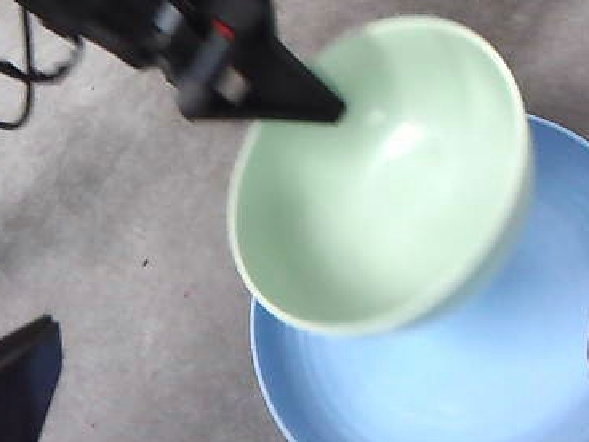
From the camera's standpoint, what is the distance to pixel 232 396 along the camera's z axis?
0.391m

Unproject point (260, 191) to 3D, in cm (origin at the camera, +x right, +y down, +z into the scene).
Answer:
(-1.6, -1.4, 34.1)

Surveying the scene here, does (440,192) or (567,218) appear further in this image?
(567,218)

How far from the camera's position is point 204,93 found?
0.980 feet

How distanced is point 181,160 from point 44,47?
22.3cm

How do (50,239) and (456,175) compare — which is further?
(50,239)

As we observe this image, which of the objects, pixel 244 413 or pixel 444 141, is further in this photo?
pixel 244 413

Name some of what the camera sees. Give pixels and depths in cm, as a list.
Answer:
- bowl [384, 175]: 34.4 cm
- plate [504, 409]: 32.3 cm

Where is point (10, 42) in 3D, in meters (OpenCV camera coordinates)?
(-0.253, -0.160, 0.647)

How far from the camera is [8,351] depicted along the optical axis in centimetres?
11.0

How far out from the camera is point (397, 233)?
0.332 meters

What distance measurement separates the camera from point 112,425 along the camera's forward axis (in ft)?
1.364

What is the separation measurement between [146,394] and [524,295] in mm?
213

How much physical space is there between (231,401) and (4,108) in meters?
0.353

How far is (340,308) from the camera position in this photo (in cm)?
32.0

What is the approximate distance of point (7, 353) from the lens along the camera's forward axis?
0.110m

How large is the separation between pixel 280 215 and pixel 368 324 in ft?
0.272

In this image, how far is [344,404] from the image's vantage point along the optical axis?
35.4 cm
